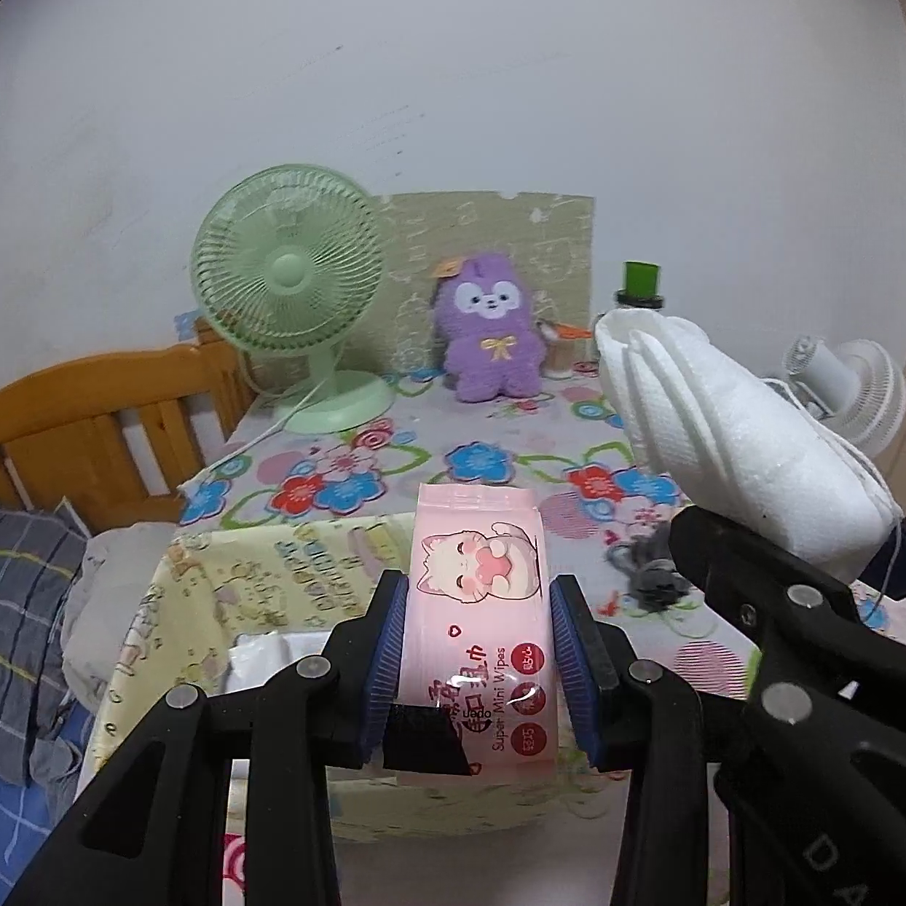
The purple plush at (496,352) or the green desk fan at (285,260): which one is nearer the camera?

the green desk fan

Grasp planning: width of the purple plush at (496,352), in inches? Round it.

5 inches

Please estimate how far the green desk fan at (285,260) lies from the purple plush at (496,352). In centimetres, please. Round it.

29 centimetres

